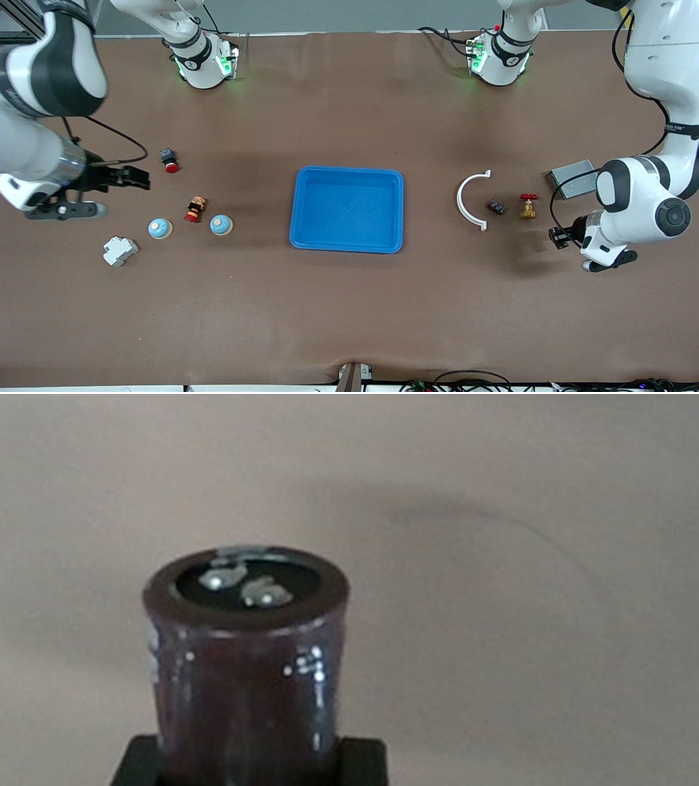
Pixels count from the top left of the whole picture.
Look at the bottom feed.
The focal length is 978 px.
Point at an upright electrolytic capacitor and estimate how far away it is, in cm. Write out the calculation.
Location: (247, 779)
Edge pixels: (164, 767), (332, 767)
Apparent span = 332 − 164 = 168 px
Real span ≈ 2.4 cm
Depth = focal length × real span / apparent span = 978 × 2.4 / 168 = 14.0 cm
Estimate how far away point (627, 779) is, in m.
0.238
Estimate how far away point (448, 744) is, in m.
0.235
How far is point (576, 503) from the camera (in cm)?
21.7
